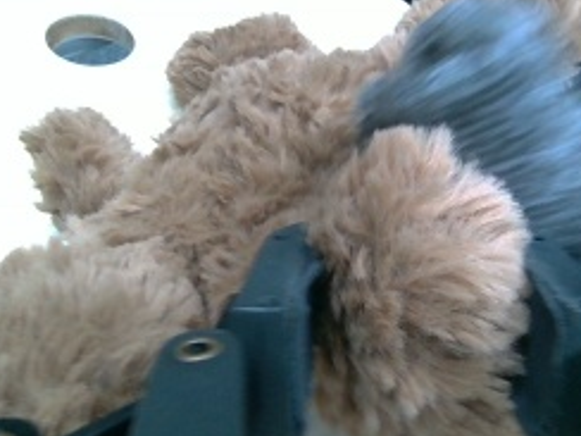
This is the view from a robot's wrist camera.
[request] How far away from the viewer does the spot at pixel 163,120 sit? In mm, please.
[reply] 311 mm
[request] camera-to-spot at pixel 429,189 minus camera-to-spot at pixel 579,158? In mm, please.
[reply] -23 mm
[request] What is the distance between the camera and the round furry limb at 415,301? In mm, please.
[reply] 83 mm
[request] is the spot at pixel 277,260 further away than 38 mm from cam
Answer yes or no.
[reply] yes
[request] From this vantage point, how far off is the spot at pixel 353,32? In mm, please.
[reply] 401 mm
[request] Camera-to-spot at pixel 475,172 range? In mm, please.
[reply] 105 mm
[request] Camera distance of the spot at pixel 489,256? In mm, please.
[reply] 84 mm
